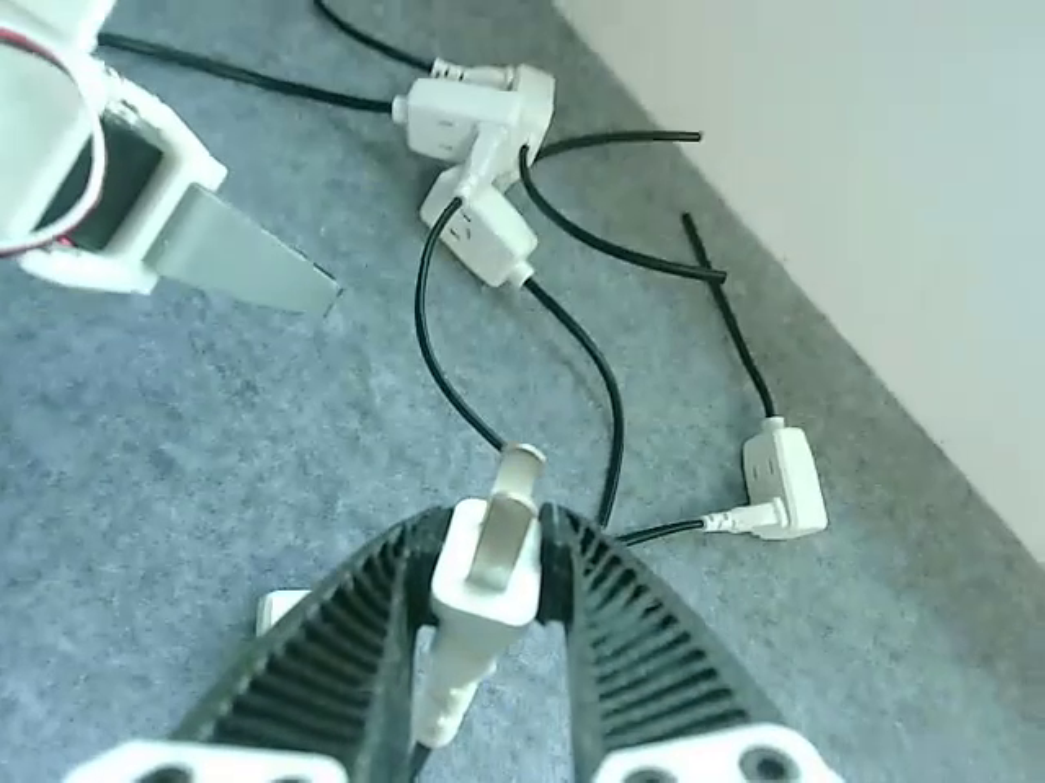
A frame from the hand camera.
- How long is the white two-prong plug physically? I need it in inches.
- The longest visible dimension of the white two-prong plug is 1 inch.
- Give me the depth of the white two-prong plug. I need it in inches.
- From the viewpoint of this photo, the white two-prong plug is 4 inches away.
